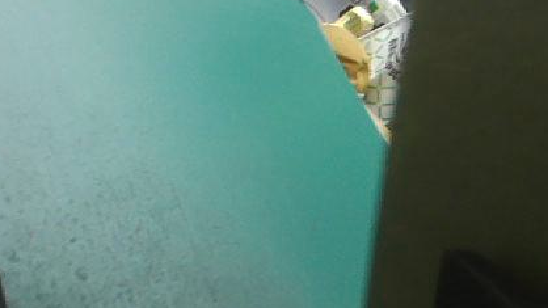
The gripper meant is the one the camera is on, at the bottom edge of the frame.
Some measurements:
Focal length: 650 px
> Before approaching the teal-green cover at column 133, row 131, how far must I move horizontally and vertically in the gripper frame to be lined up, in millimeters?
68 millimeters to the left and 122 millimeters down.
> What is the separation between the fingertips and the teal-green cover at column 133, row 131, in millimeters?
~444 millimeters.
